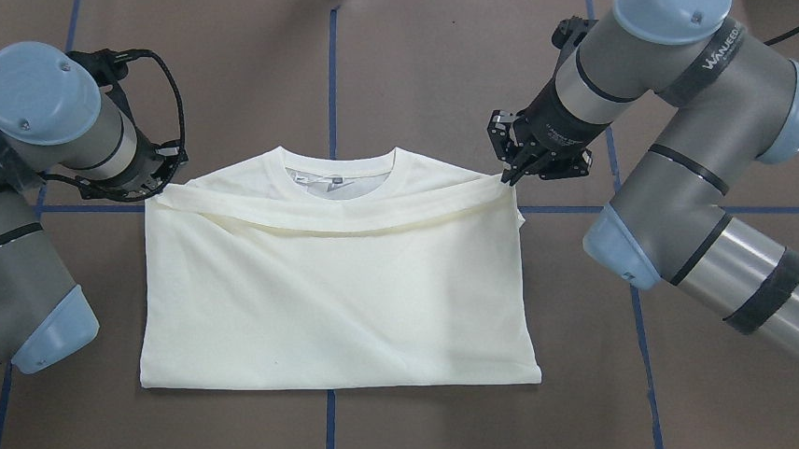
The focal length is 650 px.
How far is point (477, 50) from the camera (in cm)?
99.5
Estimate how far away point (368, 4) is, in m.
1.026
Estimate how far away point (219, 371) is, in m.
0.798
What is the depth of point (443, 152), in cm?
93.3
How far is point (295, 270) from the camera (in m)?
0.851
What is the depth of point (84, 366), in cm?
81.9
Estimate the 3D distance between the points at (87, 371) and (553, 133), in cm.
61.6
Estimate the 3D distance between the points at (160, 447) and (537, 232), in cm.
56.3
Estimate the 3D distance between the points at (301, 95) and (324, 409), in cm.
46.9
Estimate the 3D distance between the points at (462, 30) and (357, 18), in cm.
16.4
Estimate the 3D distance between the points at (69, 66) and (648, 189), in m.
0.480
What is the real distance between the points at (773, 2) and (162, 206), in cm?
99.3
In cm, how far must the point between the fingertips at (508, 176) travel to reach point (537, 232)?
11.1
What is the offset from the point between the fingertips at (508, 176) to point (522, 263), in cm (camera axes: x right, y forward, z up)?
2.3, 2.0, -10.8
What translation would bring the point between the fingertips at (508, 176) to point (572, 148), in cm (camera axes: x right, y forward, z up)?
3.2, -14.1, 0.5
